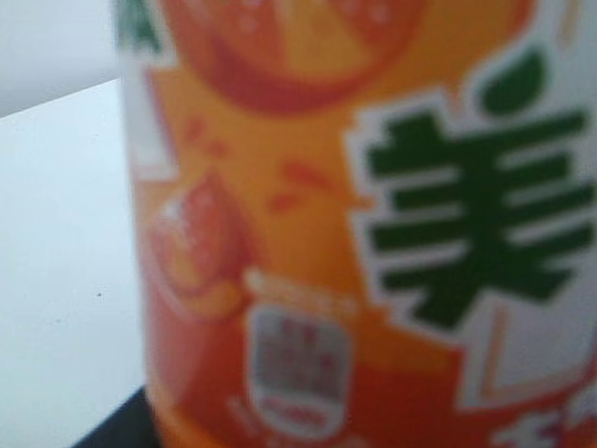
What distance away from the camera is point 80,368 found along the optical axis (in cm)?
27.6

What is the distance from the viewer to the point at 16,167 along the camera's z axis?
45.8cm

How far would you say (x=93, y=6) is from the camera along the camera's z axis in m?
0.67

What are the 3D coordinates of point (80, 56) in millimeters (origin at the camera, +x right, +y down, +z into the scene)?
(-235, -181, 680)

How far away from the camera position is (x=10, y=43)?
604 millimetres

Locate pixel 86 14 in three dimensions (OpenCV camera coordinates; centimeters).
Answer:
(-22.5, -22.4, 67.0)

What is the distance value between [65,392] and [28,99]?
1.514ft

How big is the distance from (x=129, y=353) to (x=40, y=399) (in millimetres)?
40

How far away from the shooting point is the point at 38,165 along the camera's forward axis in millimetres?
463

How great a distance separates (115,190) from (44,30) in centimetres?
29.5

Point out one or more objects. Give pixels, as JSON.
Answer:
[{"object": "label", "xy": [439, 238]}]

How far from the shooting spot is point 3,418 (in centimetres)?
25.1

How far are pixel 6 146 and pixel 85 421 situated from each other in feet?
1.02

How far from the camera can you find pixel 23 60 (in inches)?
24.52

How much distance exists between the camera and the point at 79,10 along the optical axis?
0.66 metres
